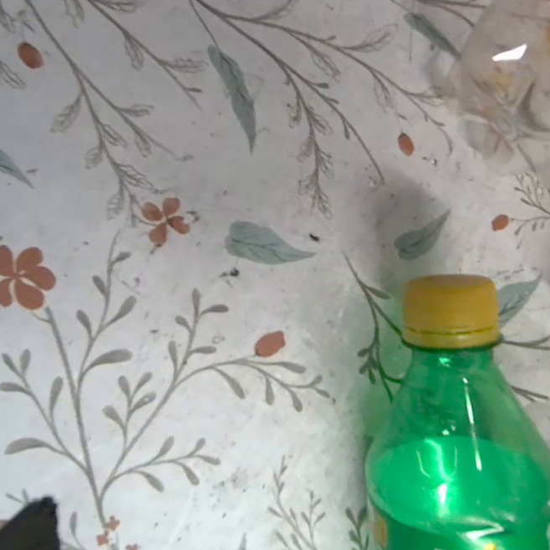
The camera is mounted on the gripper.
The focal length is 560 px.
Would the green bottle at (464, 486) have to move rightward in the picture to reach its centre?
No
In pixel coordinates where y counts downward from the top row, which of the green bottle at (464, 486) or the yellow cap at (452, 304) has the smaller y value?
The yellow cap
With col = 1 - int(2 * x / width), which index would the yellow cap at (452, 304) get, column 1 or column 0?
Column 0
